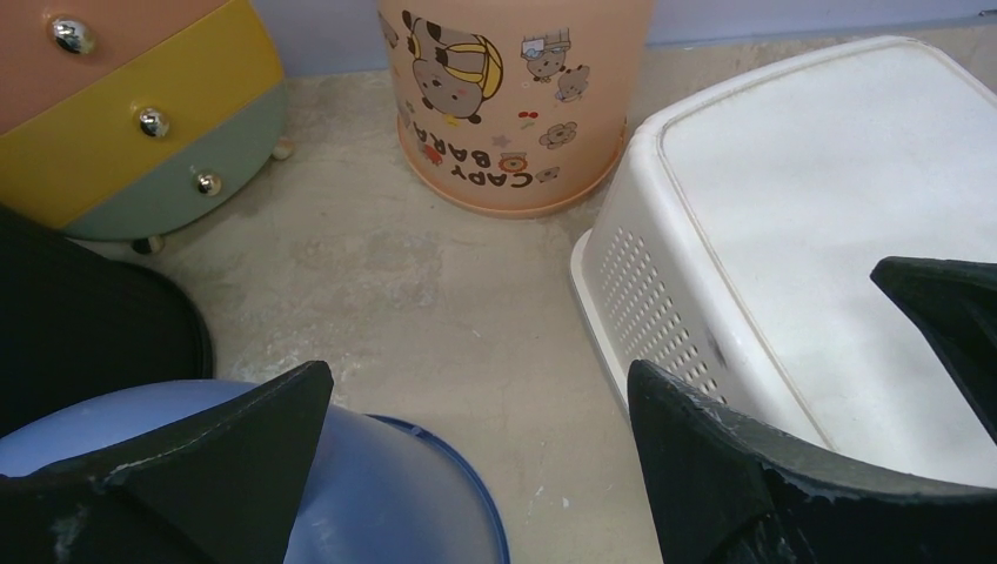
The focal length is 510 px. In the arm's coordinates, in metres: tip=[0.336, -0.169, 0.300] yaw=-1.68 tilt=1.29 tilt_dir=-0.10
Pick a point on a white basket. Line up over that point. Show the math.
White basket: pixel (815, 169)
Where the gripper would land: (496, 470)
Error right in the image ≈ 0.185 m
Error up in the image ≈ 0.145 m
Image right, in the arm's axes = (cos(yaw), sin(yaw)) = (cos(-1.68), sin(-1.68)) = (-0.109, -0.994)
Image up, in the arm's axes = (-sin(yaw), cos(yaw)) = (0.994, -0.109)
Move = error right × image right + error up × image up = 0.185 × (-0.109, -0.994) + 0.145 × (0.994, -0.109) = (0.124, -0.200) m
New position = tip + move = (0.336, -0.169) + (0.124, -0.200) = (0.460, -0.369) m
Distance to move = √(0.124² + (-0.200)²) = 0.235 m
Lined up before moving (within 0.02 m)? 0.235 ≥ 0.02, so no
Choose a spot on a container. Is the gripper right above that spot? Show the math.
Container: pixel (514, 71)
Where the gripper would land: (496, 470)
Error right in the image ≈ 0.012 m
Error up in the image ≈ 0.234 m
Image right, in the arm's axes = (cos(yaw), sin(yaw)) = (cos(-1.68), sin(-1.68)) = (-0.109, -0.994)
Image up, in the arm's axes = (-sin(yaw), cos(yaw)) = (0.994, -0.109)
Move = error right × image right + error up × image up = 0.012 × (-0.109, -0.994) + 0.234 × (0.994, -0.109) = (0.231, -0.037) m
New position = tip + move = (0.336, -0.169) + (0.231, -0.037) = (0.567, -0.206) m
Distance to move = √(0.231² + (-0.037)²) = 0.234 m
Lined up (within 0.02 m)? 0.234 ≥ 0.02, so no
